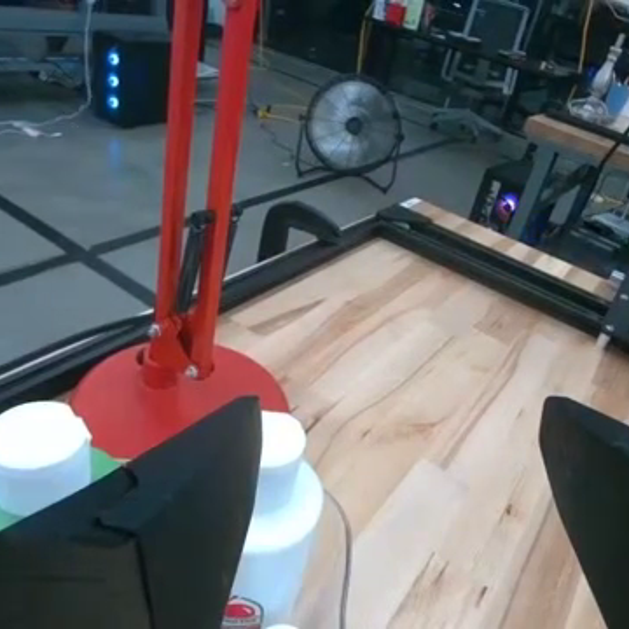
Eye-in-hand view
The TCP must translate sideways to align with the tall white bottle at <290, 490>, by 3 centimeters to the left.
To face the white cap at <37, 435> head-on, the hand should translate 10 centimeters to the left and 3 centimeters down.
Seen from the wrist camera, the tall white bottle at <290, 490> sits off the gripper axis vertically, at 6 centimeters down.
The white cap at <37, 435> lies at roughly 16 centimeters from the camera.
